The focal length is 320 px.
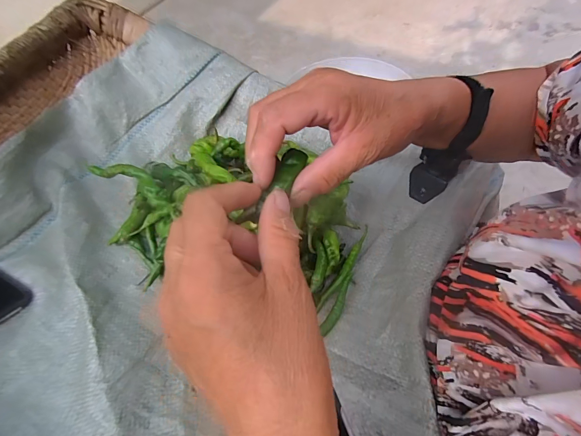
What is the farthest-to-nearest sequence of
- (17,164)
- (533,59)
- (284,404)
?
(533,59) > (17,164) > (284,404)

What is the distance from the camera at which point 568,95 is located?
26.6 centimetres

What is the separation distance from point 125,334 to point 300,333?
0.896 feet

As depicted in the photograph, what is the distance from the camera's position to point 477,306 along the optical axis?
0.264 m

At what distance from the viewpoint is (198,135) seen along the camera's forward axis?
0.481 m

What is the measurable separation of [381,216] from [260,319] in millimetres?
331

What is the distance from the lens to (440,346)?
28.6 cm

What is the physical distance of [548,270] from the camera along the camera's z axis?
0.695 ft

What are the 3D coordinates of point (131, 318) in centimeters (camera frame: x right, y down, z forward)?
(-17.1, 10.8, 34.9)

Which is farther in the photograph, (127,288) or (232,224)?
(127,288)

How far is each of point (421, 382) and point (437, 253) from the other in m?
0.141

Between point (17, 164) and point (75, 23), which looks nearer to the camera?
point (17, 164)

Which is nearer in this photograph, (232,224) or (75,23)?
(232,224)

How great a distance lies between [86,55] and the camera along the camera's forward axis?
48.2 cm

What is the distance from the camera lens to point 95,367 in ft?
0.991

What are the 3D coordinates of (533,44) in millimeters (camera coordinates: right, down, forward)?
(1155, -825, 1540)

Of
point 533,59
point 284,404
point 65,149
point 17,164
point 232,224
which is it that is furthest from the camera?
point 533,59

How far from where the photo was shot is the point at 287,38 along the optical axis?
1658 millimetres

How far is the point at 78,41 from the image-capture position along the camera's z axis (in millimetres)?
467

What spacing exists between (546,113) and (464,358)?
0.222 m

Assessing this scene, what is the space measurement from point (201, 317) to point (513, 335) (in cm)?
21.6

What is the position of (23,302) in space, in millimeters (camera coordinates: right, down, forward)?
(-286, 91, 348)

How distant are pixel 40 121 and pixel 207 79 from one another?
0.707ft
